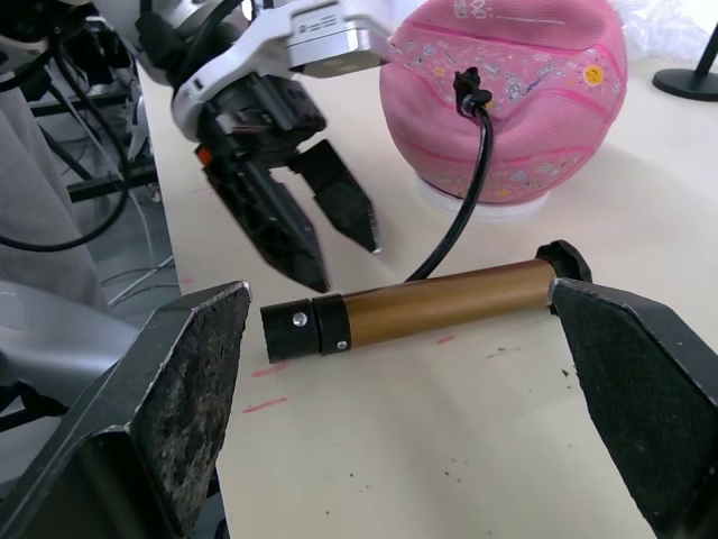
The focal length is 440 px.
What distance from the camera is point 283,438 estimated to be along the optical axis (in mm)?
204

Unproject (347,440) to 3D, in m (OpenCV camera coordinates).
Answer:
(-0.006, 0.081, 0.202)

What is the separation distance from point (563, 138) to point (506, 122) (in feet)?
0.12

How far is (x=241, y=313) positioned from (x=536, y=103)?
23.8 cm

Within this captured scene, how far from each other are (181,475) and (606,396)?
0.07 metres

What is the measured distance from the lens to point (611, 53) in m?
0.26

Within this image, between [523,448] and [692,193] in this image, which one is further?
[692,193]

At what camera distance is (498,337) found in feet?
0.82

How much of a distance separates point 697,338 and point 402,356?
17.9 centimetres

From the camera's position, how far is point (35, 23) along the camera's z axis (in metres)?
0.24

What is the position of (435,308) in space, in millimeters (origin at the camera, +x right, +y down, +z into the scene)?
(39, 23, 231)

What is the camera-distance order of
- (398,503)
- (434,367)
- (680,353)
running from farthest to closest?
(434,367) > (398,503) > (680,353)

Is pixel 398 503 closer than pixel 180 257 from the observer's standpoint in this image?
Yes

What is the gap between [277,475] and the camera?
0.19 metres

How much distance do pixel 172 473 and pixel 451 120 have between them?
0.30 metres

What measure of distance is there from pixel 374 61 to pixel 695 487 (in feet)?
0.63

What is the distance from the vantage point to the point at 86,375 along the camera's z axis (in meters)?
0.38

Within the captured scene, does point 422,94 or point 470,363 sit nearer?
point 470,363

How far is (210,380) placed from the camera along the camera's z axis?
7.7 cm

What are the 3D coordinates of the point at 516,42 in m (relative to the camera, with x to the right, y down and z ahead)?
(0.109, -0.156, 0.305)

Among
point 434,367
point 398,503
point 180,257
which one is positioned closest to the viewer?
point 398,503

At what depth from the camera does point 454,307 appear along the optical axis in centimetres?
23.3

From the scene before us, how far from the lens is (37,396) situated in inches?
16.27
